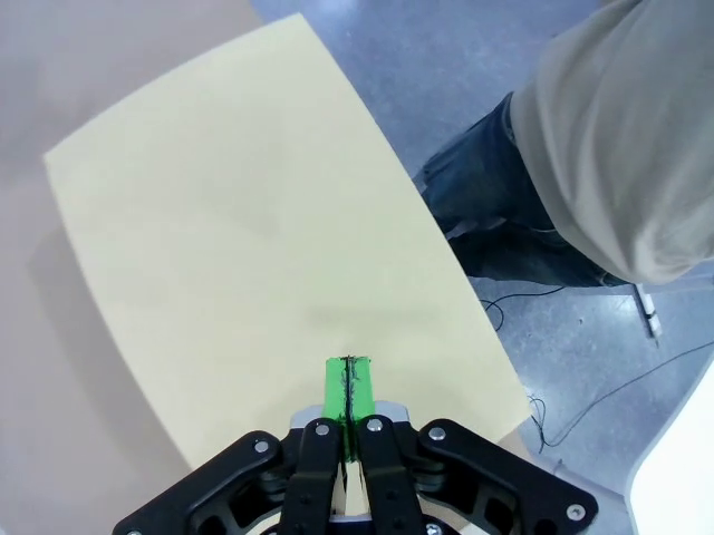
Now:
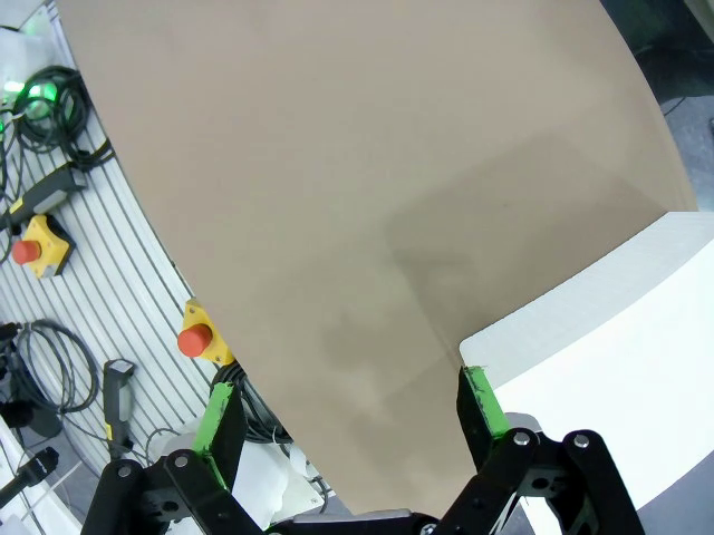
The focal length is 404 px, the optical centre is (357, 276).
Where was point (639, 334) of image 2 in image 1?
out of view
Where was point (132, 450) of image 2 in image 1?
out of view
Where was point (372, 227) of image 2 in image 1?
out of view
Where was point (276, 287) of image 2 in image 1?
out of view
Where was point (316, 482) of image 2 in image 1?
out of view
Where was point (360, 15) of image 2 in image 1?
[114, 341]
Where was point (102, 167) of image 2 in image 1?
out of view
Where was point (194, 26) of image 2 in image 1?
out of view
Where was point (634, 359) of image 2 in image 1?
out of view
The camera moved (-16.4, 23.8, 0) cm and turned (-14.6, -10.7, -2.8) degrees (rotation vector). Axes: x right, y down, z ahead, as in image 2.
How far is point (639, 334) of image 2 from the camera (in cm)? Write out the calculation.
In image 1: out of view, so can't triangulate
Estimated depth: about 26.9 cm
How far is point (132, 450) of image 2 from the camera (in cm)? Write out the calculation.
In image 1: out of view, so can't triangulate
Estimated depth: about 60.2 cm
